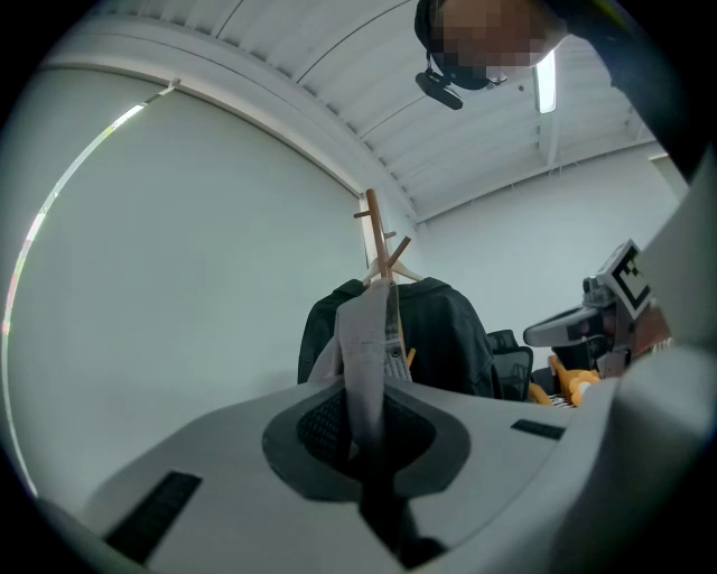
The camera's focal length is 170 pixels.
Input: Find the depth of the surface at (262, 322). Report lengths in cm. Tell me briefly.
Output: The camera sees the surface at (262, 322) at a depth of 63.4 centimeters.
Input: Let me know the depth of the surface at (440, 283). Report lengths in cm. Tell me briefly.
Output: The surface at (440, 283) has a depth from the camera of 45.6 centimeters.
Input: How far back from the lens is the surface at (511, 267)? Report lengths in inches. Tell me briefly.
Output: The surface at (511, 267) has a depth from the camera of 62.6 inches.
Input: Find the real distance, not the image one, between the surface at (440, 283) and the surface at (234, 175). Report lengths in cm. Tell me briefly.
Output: Going straight from the surface at (440, 283) to the surface at (234, 175) covers 106.9 centimeters.
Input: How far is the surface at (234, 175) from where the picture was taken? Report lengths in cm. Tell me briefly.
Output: The surface at (234, 175) appears at a camera distance of 66.8 centimeters.
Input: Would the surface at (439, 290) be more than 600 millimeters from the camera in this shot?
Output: No
